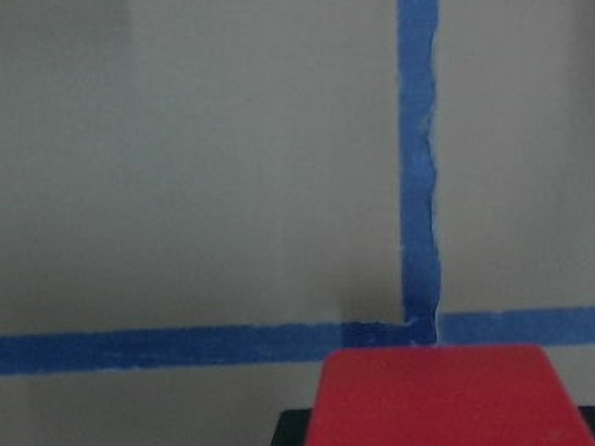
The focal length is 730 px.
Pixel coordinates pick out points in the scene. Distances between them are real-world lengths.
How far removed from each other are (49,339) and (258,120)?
74 mm

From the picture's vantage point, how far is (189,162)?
178 mm

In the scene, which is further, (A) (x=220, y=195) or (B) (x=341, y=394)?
(A) (x=220, y=195)

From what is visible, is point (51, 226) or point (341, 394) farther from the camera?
point (51, 226)

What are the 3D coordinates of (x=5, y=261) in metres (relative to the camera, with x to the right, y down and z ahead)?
(-0.069, 0.009, 0.184)

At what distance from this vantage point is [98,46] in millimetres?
174

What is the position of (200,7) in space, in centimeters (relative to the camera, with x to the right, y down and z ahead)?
(-2.3, -5.0, 17.1)

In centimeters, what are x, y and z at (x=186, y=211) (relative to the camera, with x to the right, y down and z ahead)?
(-2.7, -0.3, 18.0)

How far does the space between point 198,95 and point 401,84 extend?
0.048 meters

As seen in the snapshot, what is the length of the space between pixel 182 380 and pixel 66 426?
3.1 centimetres

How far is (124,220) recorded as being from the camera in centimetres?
18.1

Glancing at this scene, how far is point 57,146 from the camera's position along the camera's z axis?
0.179 meters

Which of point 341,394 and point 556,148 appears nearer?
point 341,394

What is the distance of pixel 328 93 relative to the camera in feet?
0.568

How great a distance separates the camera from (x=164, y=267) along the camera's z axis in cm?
18.2

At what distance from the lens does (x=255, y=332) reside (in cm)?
18.4

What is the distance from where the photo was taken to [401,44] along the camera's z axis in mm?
170

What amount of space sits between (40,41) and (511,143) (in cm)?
11.4

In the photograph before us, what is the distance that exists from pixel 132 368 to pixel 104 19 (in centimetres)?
8.4

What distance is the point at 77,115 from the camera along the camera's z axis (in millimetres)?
177

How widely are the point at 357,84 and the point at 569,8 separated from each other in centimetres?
5.4
